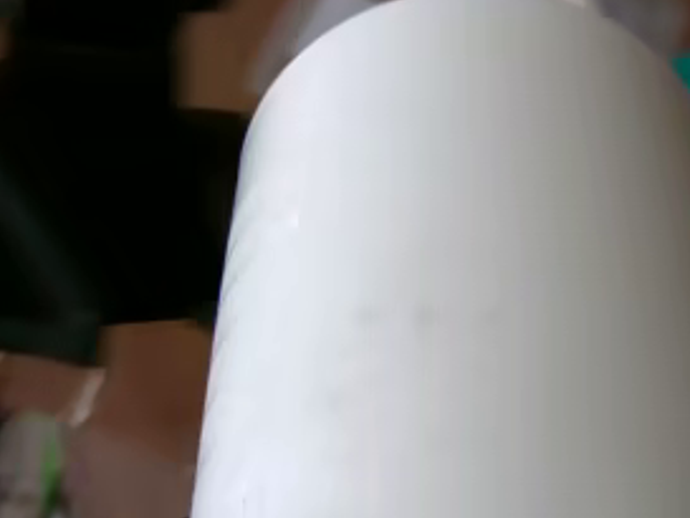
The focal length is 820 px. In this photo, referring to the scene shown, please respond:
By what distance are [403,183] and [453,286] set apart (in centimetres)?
1.4

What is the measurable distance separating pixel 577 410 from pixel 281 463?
0.027 metres

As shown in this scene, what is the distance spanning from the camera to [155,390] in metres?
0.794

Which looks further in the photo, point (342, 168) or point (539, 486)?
point (342, 168)

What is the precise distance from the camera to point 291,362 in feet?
0.264

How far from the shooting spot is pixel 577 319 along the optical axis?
7.3cm

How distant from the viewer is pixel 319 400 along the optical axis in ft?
0.248

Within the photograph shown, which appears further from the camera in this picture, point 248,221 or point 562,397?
point 248,221

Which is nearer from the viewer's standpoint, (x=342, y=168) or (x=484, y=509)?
(x=484, y=509)

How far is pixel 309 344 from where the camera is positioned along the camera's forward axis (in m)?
0.080

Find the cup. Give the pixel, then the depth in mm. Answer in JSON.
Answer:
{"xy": [489, 324], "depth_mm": 73}

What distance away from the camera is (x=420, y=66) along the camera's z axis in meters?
0.094

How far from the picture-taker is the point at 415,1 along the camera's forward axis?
0.333ft

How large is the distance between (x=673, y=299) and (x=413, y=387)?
0.028m

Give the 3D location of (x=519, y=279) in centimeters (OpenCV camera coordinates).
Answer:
(1.6, 0.2, 7.6)

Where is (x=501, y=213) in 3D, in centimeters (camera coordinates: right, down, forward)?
(1.6, -0.4, 8.0)

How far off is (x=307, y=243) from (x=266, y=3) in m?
0.736

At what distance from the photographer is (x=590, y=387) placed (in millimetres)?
70
